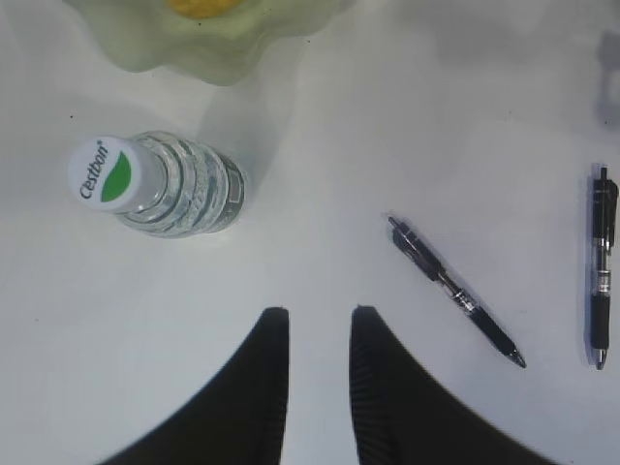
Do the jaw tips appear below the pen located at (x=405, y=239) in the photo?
Yes.
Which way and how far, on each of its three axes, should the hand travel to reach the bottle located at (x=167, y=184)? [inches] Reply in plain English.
The gripper-frame move from the fingertips to the bottle located at (x=167, y=184) is 2.7 inches left, 0.4 inches up and 4.1 inches forward.
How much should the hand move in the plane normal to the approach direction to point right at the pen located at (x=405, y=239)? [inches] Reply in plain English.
In gripper coordinates, pointing the fingers straight at the pen located at (x=405, y=239) calls for a shift of 2.6 inches right and 2.8 inches down.
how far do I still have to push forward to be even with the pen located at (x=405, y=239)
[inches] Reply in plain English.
The remaining forward travel before the fingers are even with the pen located at (x=405, y=239) is 8.9 inches.
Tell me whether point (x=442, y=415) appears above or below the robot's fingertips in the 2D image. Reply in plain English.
In the 2D image, point (x=442, y=415) is below the robot's fingertips.
